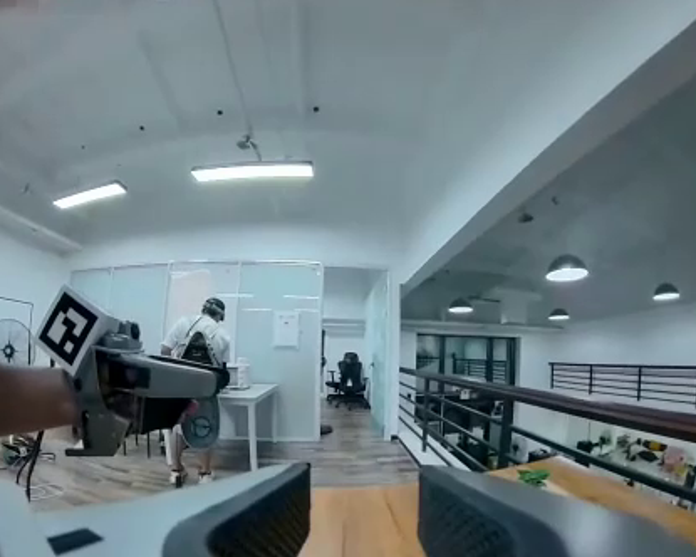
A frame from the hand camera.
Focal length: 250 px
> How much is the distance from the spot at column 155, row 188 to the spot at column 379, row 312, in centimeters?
373.5
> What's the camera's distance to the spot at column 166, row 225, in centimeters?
325.6
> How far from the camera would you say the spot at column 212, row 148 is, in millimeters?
2802
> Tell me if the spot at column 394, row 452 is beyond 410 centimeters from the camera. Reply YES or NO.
NO
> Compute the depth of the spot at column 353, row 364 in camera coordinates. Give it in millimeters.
4608
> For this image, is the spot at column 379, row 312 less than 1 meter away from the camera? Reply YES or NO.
NO
